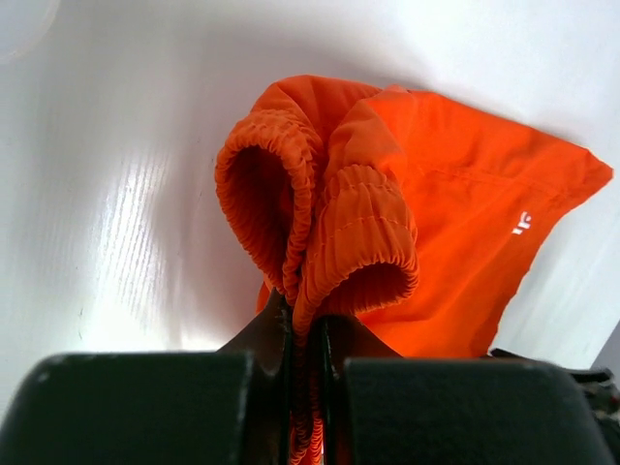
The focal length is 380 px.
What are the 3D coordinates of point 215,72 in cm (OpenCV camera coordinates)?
(-5.5, -9.7, 23.0)

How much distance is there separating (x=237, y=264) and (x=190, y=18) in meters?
0.17

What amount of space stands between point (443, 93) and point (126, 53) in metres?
0.23

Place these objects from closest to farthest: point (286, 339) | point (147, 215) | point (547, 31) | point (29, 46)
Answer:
1. point (286, 339)
2. point (29, 46)
3. point (147, 215)
4. point (547, 31)

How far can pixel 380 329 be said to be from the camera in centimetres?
34.1

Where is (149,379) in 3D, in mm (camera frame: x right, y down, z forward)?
(-13, 13, 33)

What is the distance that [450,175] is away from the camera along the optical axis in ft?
1.04

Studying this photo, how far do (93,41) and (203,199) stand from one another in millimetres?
108

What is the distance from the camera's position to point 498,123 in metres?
0.32

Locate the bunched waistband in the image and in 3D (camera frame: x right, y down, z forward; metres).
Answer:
[363, 232], at (0.014, 0.000, 0.094)

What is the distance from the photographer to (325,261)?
0.09 metres

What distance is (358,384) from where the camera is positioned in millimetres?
33

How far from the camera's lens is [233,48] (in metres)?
0.23

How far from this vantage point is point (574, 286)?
1.770 ft

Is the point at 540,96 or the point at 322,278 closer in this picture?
the point at 322,278

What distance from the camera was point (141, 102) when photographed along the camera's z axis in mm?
220

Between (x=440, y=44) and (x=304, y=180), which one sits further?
(x=440, y=44)

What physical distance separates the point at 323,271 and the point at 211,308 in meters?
0.23
